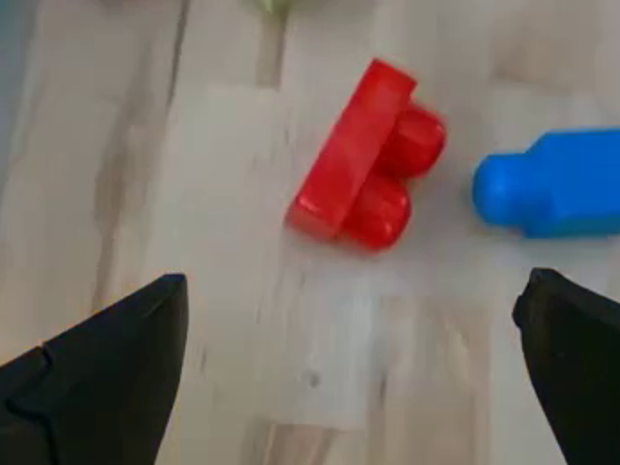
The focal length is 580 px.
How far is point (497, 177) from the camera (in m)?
0.202
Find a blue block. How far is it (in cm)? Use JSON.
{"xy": [576, 186], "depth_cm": 19.5}
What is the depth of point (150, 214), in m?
0.223
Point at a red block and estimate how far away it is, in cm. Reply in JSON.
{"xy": [362, 161], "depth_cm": 19.7}
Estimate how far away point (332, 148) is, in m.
0.197
